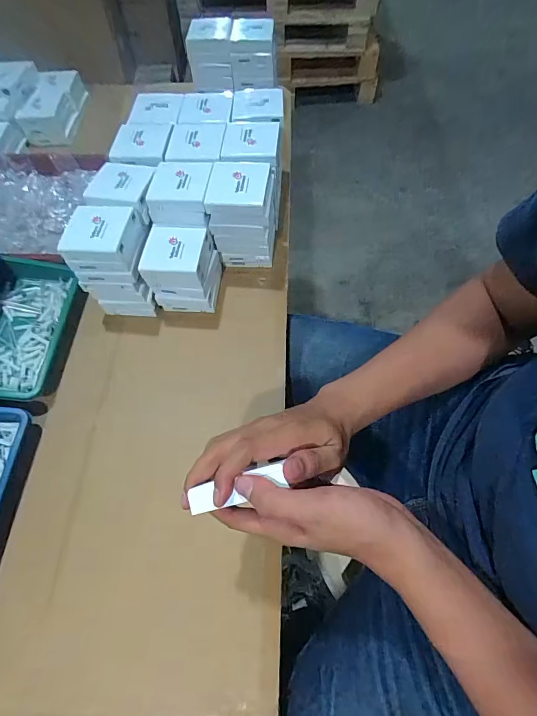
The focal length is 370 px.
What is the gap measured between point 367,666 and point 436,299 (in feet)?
4.42

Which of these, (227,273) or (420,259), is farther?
(420,259)

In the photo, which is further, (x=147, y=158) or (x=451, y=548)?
(x=147, y=158)

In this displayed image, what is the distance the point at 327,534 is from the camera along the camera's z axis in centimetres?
26.3

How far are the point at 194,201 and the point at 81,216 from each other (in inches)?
6.11

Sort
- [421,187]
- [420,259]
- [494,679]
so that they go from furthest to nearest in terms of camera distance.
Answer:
1. [421,187]
2. [420,259]
3. [494,679]

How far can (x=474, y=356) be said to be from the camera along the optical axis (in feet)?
1.34

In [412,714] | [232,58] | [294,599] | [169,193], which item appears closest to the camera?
[412,714]

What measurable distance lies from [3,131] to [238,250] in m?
0.54

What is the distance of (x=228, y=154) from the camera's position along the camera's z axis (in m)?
0.56

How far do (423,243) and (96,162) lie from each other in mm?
1436

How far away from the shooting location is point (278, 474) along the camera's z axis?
277 millimetres

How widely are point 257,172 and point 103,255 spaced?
247 mm

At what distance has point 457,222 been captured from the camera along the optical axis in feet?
5.67

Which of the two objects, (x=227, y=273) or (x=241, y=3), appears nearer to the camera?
(x=227, y=273)

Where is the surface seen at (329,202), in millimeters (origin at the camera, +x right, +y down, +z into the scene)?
(284, -720, 1730)

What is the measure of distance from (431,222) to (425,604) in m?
1.81

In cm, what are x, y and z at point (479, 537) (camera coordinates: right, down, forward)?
(19.0, 16.2, 33.6)

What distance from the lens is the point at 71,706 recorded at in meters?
0.39

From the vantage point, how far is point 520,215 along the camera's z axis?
35.3cm

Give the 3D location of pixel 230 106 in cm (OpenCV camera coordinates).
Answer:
(-6.1, -40.8, 60.7)

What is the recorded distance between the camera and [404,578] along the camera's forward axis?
0.26 meters

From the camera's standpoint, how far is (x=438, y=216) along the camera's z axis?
1.75m
